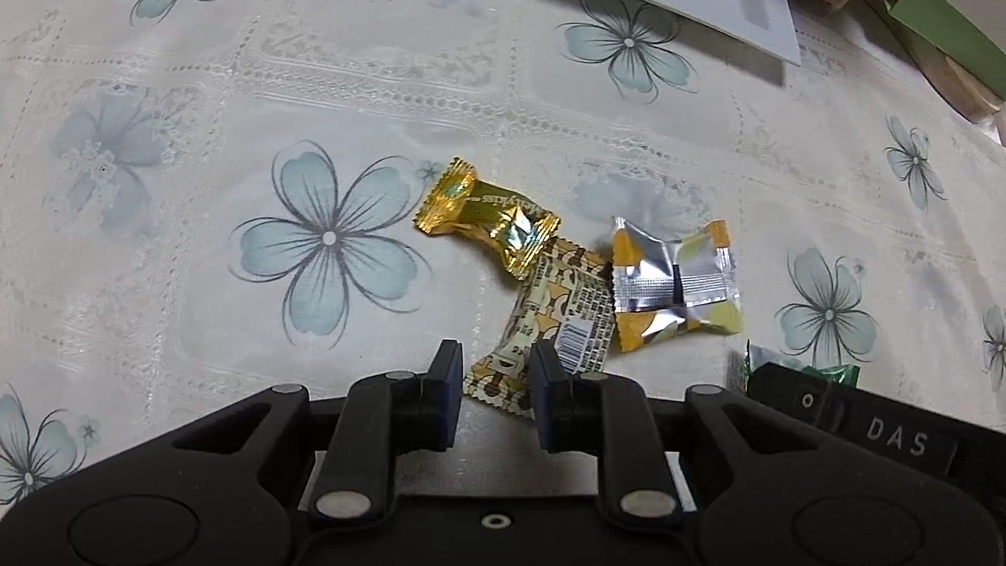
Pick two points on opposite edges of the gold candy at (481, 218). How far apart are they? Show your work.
True size ≈ 5.1 cm
Edge pixels: (432, 189), (539, 253)
Size in the image = √((539 - 432)² + (253 - 189)²) = 125 px
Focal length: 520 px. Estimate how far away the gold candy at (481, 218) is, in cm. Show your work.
Depth = focal length × true size / size in the image = 520 × 5.1 / 125 = 21.2 cm
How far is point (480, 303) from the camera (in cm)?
20.3
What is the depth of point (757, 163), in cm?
25.5
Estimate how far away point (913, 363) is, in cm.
24.4
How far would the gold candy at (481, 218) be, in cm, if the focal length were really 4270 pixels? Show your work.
Depth = focal length × true size / size in the image = 4270 × 5.1 / 125 = 174.2 cm
